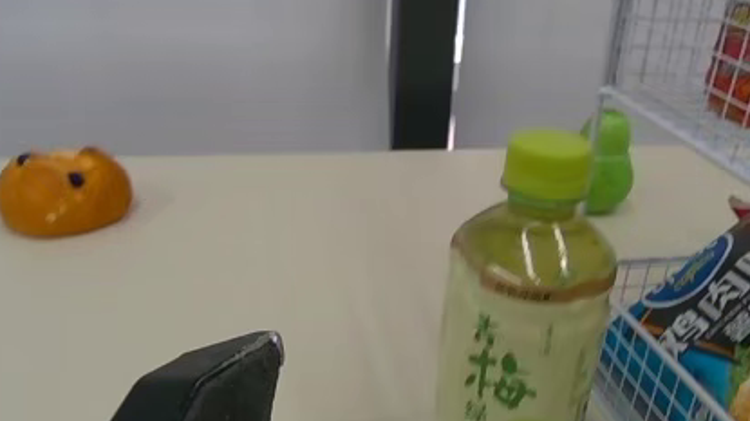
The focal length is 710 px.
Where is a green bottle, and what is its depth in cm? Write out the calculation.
Pixel: (523, 329)
Opposite edges: (443, 315), (605, 334)
Span in the image = √((605 - 443)² + (334 - 315)²) = 163 px
Real span ≈ 6.2 cm
Distance from the camera = focal length × real span / span in the image = 710 × 6.2 / 163 = 27.0 cm
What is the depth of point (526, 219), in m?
0.25
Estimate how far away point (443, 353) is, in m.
0.29
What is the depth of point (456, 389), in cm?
27.8
